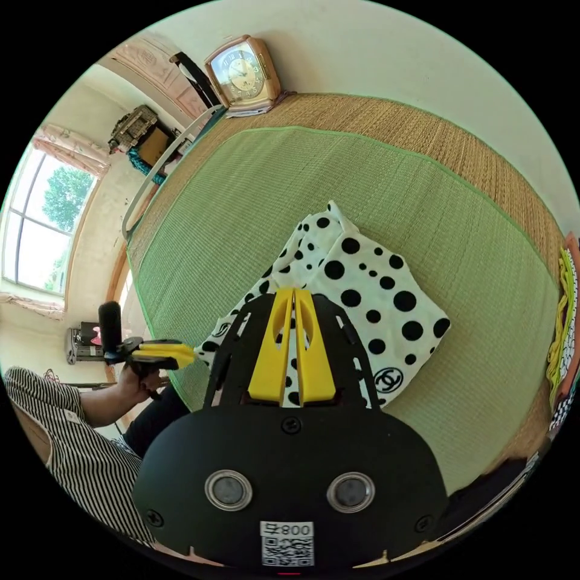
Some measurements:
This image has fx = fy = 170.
camera range to pixel column 316, row 211 = 23.9 centimetres
deeper object, pixel column 402, row 414 vs pixel column 266, row 180 = Pixel column 266, row 180
which farther pixel column 309, row 270 vs pixel column 188, row 189 = Pixel column 188, row 189
pixel column 221, row 161 z distance from camera = 37.7 centimetres
range to pixel column 283, row 265 = 22.8 centimetres
Distance (pixel column 188, row 189, pixel column 266, row 180) = 32.0 centimetres
point-to-point distance pixel column 309, row 270–pixel column 402, row 414 = 21.8 centimetres
